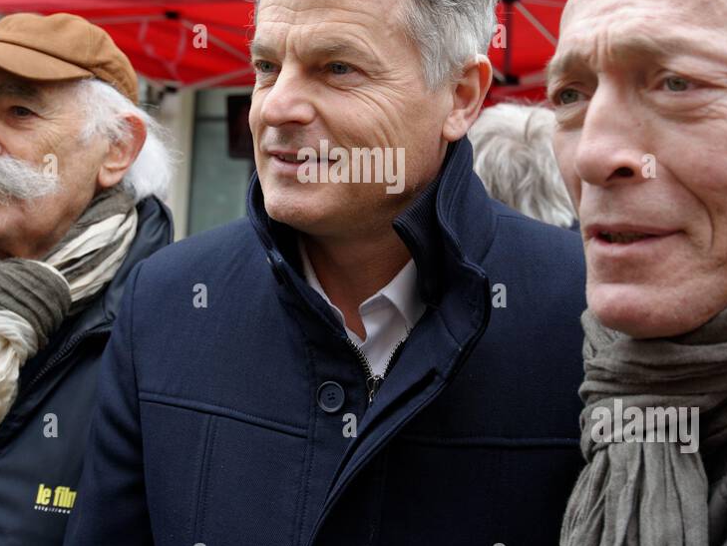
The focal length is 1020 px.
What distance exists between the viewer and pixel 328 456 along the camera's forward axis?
157 centimetres

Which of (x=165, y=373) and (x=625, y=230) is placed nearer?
(x=625, y=230)

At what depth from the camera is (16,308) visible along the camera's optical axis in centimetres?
201

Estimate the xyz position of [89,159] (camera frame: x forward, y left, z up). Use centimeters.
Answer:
(226, 61, 25)

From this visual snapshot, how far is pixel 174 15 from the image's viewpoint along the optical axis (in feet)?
17.0

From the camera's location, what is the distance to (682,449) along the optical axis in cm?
121

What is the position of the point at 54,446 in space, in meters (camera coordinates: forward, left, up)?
(1.96, 0.59, -0.33)

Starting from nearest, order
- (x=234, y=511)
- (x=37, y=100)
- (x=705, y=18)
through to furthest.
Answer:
(x=705, y=18)
(x=234, y=511)
(x=37, y=100)

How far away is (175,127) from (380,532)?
724cm

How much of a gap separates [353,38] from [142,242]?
861 millimetres

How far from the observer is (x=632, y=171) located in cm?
121

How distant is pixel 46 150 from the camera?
7.27 feet

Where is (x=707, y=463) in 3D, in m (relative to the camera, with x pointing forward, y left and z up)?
(1.23, -0.41, -0.22)

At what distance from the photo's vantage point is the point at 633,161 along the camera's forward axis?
3.94 feet

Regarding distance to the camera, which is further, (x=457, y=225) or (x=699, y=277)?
(x=457, y=225)

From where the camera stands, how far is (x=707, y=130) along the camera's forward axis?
45.9 inches

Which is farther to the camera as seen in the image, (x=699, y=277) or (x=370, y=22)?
(x=370, y=22)

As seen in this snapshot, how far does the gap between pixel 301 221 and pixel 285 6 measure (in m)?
0.35

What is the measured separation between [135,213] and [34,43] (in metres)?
0.43

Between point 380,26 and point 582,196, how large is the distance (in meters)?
0.51

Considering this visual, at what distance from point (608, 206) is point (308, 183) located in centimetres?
54

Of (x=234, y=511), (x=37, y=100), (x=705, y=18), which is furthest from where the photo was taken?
(x=37, y=100)

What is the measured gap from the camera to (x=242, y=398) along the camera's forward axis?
1.64 metres
